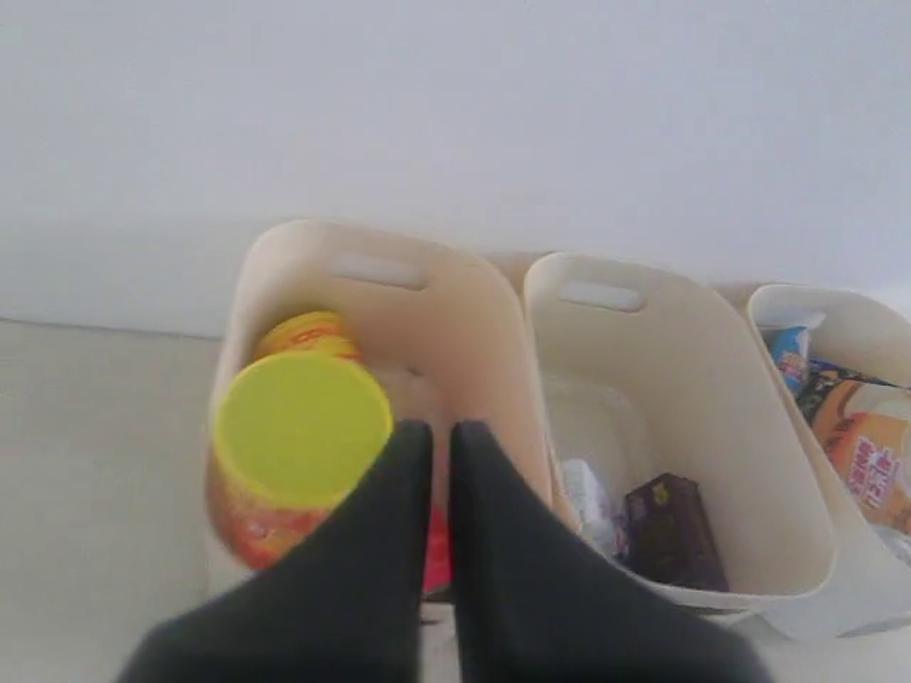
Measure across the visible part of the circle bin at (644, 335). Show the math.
Physical size ≈ 15.7 cm
Edges: (591, 464), (772, 383)
Size in pixels = √((772 - 591)² + (464 - 383)²) = 198 px
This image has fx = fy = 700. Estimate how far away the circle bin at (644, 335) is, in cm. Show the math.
Distance = focal length × physical size / size in pixels = 700 × 15.7 / 198 = 55.5 cm
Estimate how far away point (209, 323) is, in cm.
54.4
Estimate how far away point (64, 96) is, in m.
0.372
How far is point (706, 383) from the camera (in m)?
0.538
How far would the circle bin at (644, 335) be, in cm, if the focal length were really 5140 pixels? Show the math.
Distance = focal length × physical size / size in pixels = 5140 × 15.7 / 198 = 407.6 cm
